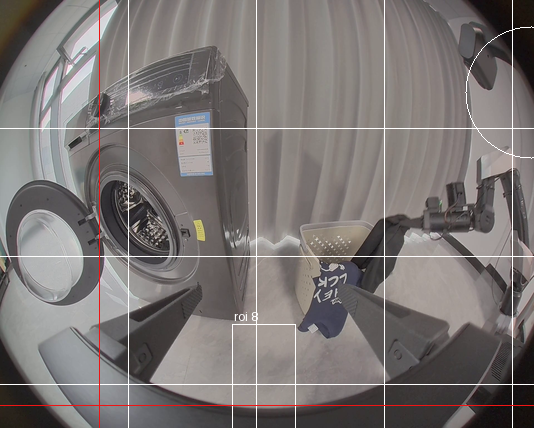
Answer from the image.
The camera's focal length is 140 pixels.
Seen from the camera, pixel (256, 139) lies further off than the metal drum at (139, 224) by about 188 millimetres.
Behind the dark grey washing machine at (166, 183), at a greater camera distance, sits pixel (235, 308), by 201 millimetres.
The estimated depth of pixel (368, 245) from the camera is 389 millimetres.
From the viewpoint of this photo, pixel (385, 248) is 331 millimetres away.
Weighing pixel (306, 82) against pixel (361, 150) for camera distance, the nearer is pixel (306, 82).
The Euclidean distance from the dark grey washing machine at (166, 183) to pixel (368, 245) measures 565 millimetres.
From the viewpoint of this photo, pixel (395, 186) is 783 millimetres away.
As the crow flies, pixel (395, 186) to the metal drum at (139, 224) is 1535 millimetres.
